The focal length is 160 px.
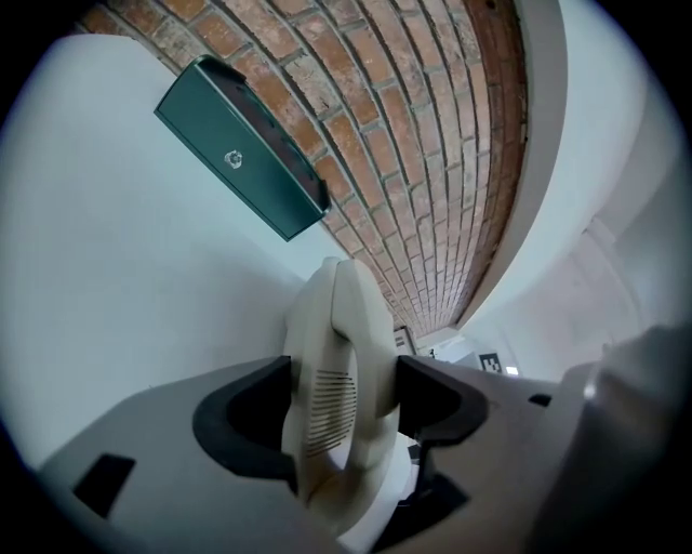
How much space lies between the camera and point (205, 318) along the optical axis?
0.307 ft

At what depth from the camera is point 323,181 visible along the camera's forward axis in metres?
0.288

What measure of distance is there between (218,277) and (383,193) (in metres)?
0.396

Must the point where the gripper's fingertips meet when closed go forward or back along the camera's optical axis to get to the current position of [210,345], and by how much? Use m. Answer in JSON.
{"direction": "back", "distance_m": 0.021}

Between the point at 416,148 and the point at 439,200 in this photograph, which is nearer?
the point at 416,148

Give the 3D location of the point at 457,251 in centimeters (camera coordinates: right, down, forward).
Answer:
(52.3, -11.8, 67.7)

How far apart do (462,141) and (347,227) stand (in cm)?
38.6

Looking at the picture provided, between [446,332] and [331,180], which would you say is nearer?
[331,180]

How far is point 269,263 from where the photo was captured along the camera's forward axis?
18.1 centimetres

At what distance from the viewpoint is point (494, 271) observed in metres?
0.795

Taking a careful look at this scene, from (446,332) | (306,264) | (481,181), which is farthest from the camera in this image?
(446,332)

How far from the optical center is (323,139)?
26.0 cm

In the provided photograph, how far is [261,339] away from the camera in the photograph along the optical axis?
0.131 meters

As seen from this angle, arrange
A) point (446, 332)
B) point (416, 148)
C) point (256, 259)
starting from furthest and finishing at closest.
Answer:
point (446, 332), point (416, 148), point (256, 259)

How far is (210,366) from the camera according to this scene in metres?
0.083

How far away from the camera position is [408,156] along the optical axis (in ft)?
1.031

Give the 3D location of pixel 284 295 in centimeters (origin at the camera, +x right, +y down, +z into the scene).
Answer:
(-7.2, 2.3, 18.5)

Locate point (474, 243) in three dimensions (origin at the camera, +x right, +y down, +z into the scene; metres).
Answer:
(0.611, -0.157, 0.660)

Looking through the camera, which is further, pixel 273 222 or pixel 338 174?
pixel 338 174

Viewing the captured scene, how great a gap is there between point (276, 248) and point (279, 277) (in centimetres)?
4.3

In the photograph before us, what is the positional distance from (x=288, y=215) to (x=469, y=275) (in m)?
1.160

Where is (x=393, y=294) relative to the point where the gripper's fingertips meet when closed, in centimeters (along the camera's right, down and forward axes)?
(24.8, 4.6, 76.5)

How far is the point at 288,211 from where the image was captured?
0.647 ft

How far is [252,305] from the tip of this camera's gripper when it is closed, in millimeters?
101

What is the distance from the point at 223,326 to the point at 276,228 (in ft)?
0.490

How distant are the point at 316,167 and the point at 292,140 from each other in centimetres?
7.4

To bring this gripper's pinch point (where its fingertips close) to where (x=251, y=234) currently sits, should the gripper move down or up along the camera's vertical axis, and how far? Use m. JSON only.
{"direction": "up", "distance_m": 0.102}
